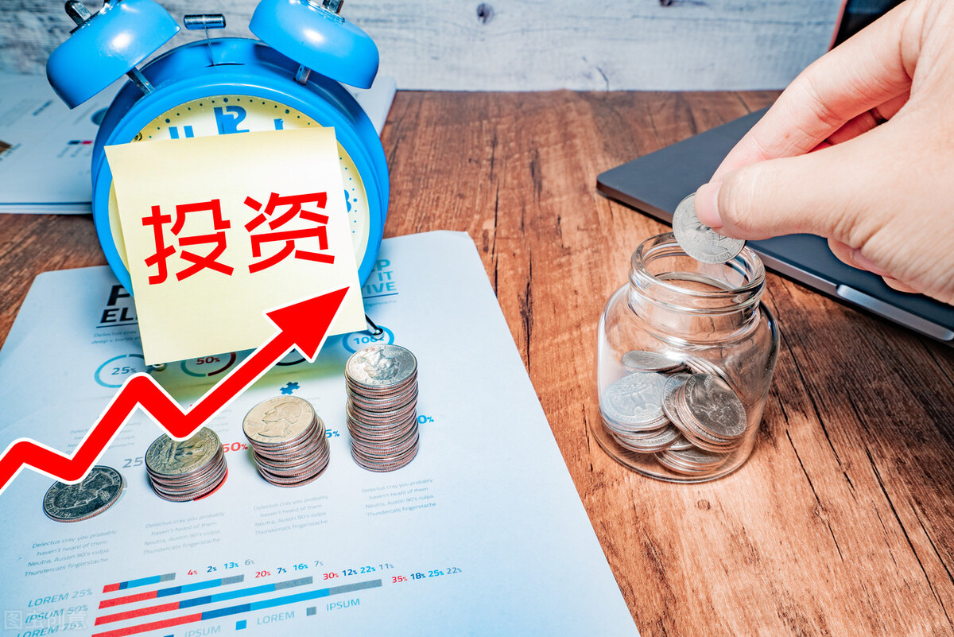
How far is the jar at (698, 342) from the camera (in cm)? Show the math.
Endpoints: (673, 234), (673, 481)
Real span ≈ 8.5 cm
Apparent span = 481 − 234 = 247 px
Focal length ≈ 770 px
Depth = focal length × real span ÷ apparent span = 770 × 8.5 ÷ 247 = 26.5 cm
